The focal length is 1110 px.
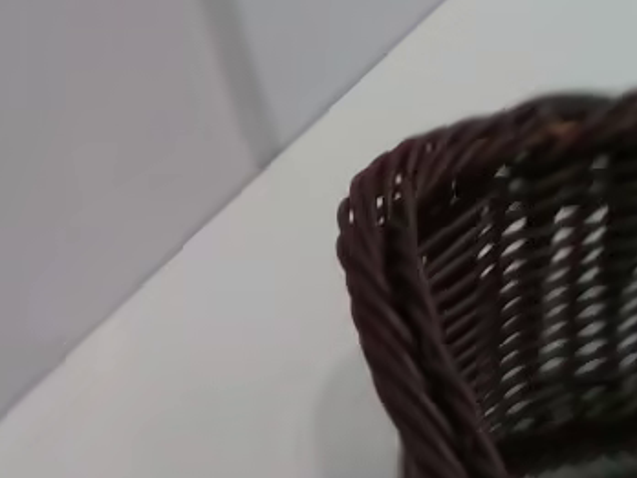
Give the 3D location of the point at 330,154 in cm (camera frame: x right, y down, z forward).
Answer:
(0.5, -3.7, 49.2)

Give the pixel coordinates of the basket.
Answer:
(577, 308)

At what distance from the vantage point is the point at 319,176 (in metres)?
0.484

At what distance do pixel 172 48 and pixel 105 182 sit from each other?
0.178ft

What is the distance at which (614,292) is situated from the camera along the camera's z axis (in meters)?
0.366

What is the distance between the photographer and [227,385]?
1.380ft

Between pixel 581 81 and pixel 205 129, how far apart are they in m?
0.172

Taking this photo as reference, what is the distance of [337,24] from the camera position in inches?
18.70

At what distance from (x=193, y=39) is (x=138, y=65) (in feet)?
0.090

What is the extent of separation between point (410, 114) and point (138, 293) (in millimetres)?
147

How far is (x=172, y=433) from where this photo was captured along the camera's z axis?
411 mm

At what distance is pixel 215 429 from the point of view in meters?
0.409

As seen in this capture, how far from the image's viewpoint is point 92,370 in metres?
0.435

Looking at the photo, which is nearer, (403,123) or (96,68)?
(96,68)

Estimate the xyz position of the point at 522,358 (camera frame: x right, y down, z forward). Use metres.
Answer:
(0.068, 0.040, 0.376)

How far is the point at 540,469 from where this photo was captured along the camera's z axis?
0.380 m
